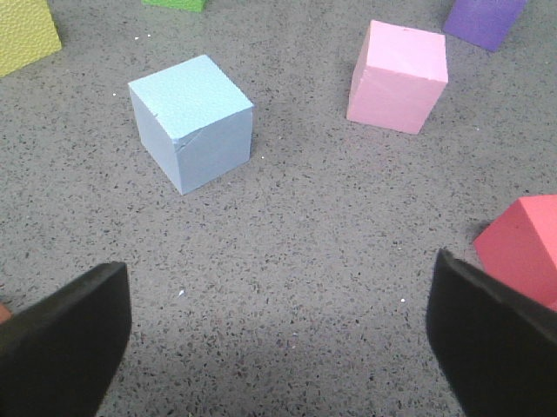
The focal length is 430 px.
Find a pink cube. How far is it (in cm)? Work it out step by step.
Pixel: (399, 77)
Edges: (389, 128), (410, 28)
Apparent span = sqrt((410 - 389)**2 + (128 - 28)**2) = 102 px
Actual span ~ 8.2 cm
Depth = focal length * actual span / apparent span = 430 * 8.2 / 102 = 34.6 cm
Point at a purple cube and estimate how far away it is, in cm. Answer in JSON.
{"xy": [483, 19], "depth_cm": 43.1}
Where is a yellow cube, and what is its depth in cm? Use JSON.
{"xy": [25, 36], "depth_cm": 34.5}
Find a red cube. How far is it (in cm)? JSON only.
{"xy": [522, 248], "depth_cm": 26.3}
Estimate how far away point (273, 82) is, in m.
0.385
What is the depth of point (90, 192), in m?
0.299
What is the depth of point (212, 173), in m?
0.311
